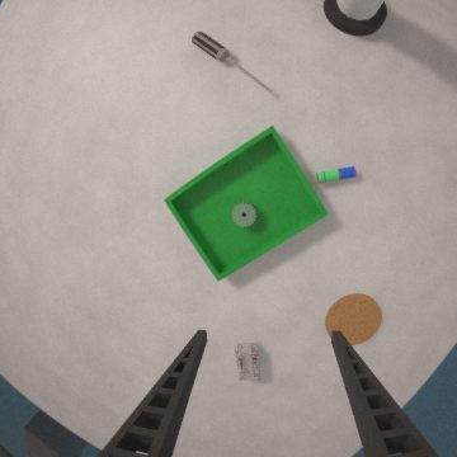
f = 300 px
Input: I'm teleoperating. How do I nudge the gripper in its own frame to get to the gear located at <243, 217>? (Unit: millimeters) Positive means right and up and forward.
Output: -34, 16, 245
Input: Check whether the battery located at <337, 174> sits less than 660 mm away from the jaw tips. Reply YES or NO.
Output: YES
Input: What forward advance puts the fingertips level with the screwdriver located at <220, 53>? (Unit: millimeters)
Output: 251
Input: How far sideways must you move the gripper to be aligned with the box located at <249, 361>? (Unit: millimeters) Use signs: + is right.
Output: -32
Input: How far vertically does the tray located at <255, 185> sit from the gripper's forward line, in the gripper's own frame? (Unit: millimeters) Positive means up.
Output: 55
